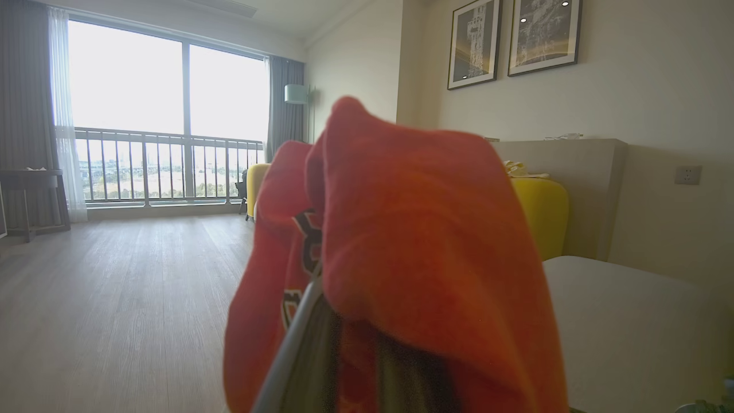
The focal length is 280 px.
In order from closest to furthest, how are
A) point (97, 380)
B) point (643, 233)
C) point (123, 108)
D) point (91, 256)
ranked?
point (97, 380) → point (643, 233) → point (91, 256) → point (123, 108)

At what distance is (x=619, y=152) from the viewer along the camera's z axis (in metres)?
1.264

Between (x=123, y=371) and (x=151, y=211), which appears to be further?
(x=151, y=211)

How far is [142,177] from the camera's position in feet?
9.611

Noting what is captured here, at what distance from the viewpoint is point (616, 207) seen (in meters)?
1.361

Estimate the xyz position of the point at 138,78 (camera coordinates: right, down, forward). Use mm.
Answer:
(-2377, -1250, 2853)

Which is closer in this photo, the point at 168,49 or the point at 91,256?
the point at 91,256

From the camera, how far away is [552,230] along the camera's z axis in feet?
4.247

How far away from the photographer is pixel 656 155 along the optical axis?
50.30 inches

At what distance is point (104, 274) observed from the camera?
1.509 metres

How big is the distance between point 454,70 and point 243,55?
2533mm

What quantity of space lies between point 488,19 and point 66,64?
11.801ft

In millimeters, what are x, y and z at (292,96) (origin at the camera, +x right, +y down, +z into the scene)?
(-804, -1125, 3117)

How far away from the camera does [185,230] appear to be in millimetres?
2475

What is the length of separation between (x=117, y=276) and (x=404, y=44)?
8.022ft

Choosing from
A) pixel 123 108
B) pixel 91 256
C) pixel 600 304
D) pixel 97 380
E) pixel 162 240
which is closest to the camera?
pixel 600 304

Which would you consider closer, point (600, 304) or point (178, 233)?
point (600, 304)

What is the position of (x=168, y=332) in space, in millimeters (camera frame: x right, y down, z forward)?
(-763, 526, 1060)

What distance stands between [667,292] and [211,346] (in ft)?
4.810

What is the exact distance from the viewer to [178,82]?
3072 mm

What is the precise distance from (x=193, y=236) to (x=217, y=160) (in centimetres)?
135.0

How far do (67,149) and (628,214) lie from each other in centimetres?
413.2

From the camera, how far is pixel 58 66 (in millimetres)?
2325
